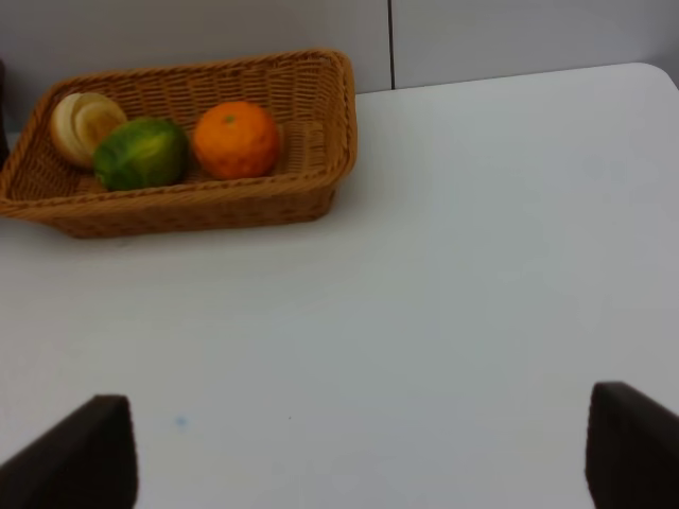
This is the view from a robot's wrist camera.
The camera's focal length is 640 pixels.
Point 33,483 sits 3.4 inches from the camera.
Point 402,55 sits 24.7 inches from the camera.
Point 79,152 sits 21.8 inches from the camera.
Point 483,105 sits 24.6 inches from the camera.
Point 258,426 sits 16.3 inches from the camera.
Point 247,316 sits 18.8 inches from the camera.
